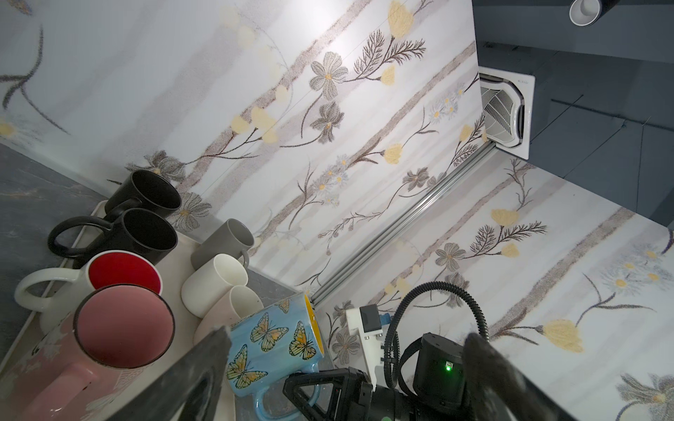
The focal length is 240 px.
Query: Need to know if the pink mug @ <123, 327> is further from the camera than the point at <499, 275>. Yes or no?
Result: no
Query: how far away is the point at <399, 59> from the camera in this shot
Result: It's 63.8 centimetres away.
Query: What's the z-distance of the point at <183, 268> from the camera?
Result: That's 49.2 centimetres.
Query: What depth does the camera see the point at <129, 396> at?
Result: It's 28.9 centimetres away.
